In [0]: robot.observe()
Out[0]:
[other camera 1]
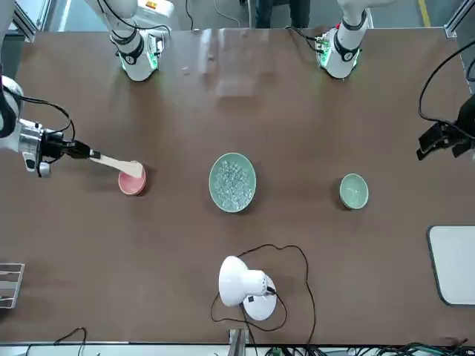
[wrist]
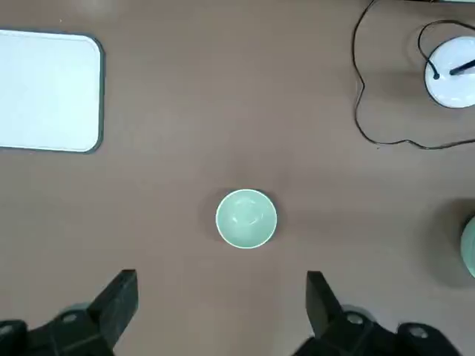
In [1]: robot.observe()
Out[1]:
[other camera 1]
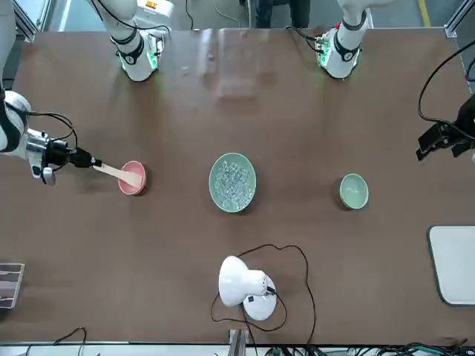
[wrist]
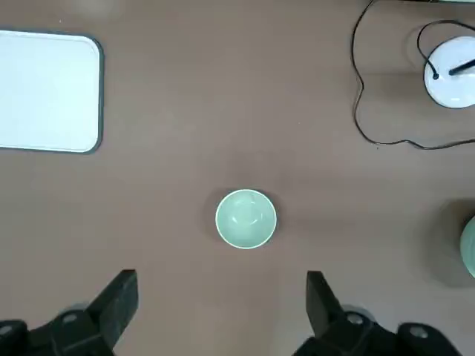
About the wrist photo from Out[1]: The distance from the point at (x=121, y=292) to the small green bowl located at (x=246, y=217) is 501 mm.
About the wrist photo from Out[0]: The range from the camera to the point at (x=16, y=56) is 597 mm.
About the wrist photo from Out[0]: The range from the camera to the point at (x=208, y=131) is 609 mm.
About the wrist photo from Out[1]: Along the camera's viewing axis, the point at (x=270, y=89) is 599 mm out.
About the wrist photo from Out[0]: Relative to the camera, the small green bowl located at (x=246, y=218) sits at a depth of 617 mm.
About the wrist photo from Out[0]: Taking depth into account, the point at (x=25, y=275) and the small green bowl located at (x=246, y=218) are 520 mm apart.
